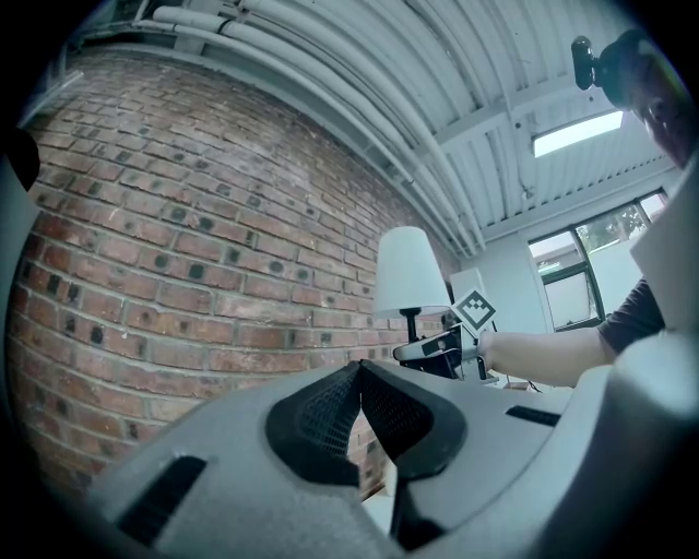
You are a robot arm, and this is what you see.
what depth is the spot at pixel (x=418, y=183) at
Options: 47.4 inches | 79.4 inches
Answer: 47.4 inches
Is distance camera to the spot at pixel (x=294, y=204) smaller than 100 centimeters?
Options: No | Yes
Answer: Yes
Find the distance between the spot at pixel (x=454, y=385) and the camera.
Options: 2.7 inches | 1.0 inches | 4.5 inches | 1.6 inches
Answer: 2.7 inches
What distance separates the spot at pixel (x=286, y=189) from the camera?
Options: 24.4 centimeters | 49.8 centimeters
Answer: 49.8 centimeters
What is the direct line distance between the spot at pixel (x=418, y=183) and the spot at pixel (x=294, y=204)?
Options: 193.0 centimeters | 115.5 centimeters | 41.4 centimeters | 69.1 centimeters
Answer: 115.5 centimeters
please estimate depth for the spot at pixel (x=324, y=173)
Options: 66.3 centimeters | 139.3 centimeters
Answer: 66.3 centimeters
